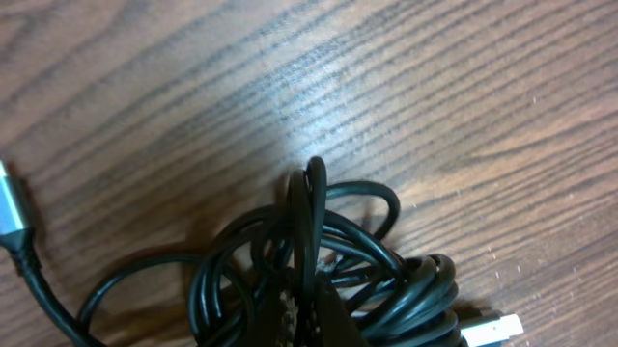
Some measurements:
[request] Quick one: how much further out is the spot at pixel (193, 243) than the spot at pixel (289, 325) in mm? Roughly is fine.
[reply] 70 mm.
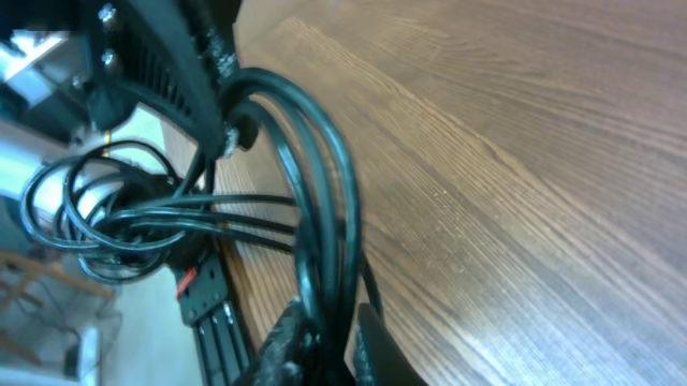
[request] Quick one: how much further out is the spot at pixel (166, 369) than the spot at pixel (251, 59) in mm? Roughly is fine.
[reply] 443 mm.
